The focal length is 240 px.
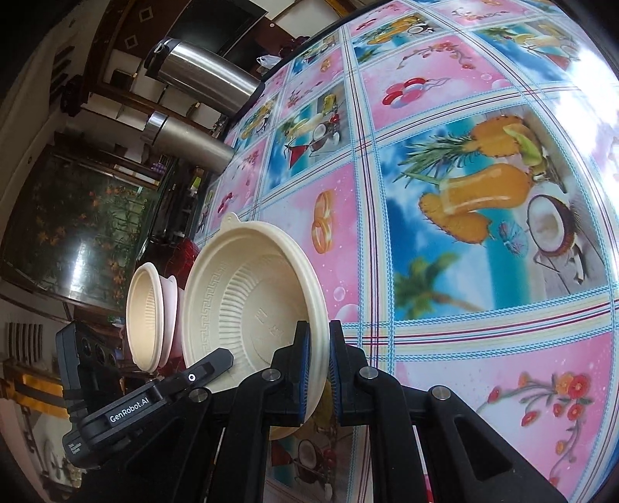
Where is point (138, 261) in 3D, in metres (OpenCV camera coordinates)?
(-1.691, -0.046, 1.811)

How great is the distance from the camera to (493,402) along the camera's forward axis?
75 mm

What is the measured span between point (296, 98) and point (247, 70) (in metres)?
2.358

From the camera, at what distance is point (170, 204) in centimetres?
150.8

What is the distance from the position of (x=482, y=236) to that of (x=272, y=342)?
15.8cm

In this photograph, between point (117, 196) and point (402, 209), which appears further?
point (117, 196)

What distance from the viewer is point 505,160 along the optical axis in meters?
0.095

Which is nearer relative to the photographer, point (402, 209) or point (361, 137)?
point (402, 209)

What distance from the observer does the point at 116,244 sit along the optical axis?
2223 mm

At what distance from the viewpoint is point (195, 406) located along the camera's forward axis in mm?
61

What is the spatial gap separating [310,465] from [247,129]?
1.696 feet

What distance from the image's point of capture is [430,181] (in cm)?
12.8

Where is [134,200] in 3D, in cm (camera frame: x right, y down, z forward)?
(-250.4, -91.2, 249.3)

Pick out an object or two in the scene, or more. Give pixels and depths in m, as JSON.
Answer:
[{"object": "bench", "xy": [484, 163], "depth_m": 0.105}]

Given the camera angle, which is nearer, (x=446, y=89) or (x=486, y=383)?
(x=486, y=383)

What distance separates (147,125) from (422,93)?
16.68 inches

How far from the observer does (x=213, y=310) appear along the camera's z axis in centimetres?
18.8

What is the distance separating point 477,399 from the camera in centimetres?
8.2
